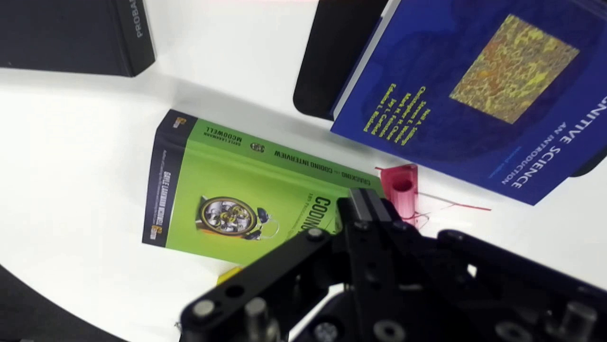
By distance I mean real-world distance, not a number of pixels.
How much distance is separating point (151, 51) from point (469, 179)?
13.43 inches

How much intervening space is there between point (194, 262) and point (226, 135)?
0.863 feet

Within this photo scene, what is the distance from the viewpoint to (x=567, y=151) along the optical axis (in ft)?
1.065

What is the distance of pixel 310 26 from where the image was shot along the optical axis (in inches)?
11.57

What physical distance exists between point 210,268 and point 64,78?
12.96 inches

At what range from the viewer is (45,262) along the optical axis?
20.25 inches

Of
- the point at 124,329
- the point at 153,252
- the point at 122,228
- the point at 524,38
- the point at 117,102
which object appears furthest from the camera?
the point at 124,329

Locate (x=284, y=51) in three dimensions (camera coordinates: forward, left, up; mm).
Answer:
(308, 13, 113)

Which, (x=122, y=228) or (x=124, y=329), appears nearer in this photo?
(x=122, y=228)

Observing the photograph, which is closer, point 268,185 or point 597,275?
point 268,185

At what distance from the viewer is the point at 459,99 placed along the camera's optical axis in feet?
0.954

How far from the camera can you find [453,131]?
311mm

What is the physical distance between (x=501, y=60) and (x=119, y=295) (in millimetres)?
651

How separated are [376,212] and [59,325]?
3106 mm

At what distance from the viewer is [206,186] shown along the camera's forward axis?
0.350 m

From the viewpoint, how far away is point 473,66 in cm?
27.3

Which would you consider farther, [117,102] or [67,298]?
[67,298]

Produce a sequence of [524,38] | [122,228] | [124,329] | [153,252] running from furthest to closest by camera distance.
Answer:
1. [124,329]
2. [153,252]
3. [122,228]
4. [524,38]

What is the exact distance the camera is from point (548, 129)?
309 mm

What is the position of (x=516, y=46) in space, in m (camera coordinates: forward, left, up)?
(0.263, -0.176, 0.100)

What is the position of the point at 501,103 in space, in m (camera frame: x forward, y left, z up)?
(0.293, -0.182, 0.061)

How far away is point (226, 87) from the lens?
331mm

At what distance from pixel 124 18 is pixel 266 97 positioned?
139 millimetres
